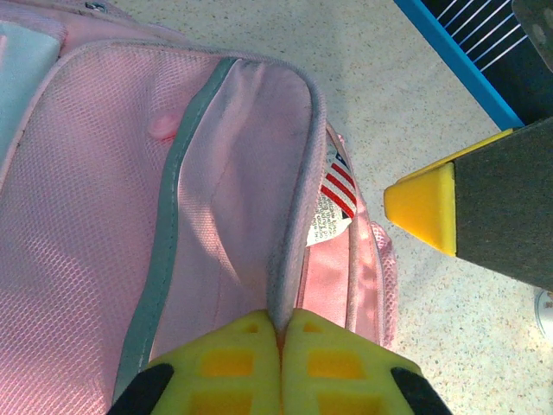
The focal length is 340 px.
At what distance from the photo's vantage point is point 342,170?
178mm

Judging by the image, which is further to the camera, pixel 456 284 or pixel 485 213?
pixel 456 284

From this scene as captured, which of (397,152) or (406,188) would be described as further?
(397,152)

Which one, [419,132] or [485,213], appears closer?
[485,213]

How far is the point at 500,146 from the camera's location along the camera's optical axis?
4.31 inches

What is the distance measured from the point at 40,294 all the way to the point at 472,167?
0.173 metres

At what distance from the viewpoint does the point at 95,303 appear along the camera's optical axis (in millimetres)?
141

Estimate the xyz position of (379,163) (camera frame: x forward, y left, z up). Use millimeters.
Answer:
(391, -120, 50)

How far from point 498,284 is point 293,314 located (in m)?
0.408

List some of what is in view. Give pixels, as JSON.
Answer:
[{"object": "bag", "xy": [87, 217]}]

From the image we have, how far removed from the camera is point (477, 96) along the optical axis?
1.687ft

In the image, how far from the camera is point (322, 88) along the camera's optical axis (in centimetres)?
39.9

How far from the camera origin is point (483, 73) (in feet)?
1.788

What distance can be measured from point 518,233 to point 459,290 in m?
0.301

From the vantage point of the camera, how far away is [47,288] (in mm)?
138

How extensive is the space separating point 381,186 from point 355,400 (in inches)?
13.58

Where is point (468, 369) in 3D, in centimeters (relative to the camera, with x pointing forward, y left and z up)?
(34.2, -19.8, -16.7)

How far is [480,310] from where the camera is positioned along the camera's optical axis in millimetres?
373
